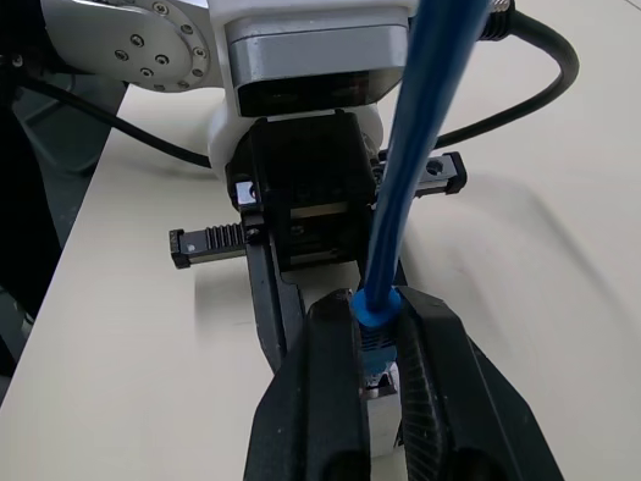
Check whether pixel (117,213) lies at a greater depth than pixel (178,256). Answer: yes
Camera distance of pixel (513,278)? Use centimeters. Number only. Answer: 19.4
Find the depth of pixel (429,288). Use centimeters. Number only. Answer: 19.2
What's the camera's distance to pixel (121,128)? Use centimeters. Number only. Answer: 23.3
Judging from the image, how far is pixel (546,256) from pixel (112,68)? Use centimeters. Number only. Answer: 20.3
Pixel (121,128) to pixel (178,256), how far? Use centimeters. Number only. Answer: 9.9
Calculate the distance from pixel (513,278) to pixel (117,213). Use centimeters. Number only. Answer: 18.1
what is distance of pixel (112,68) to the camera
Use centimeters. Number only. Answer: 21.1
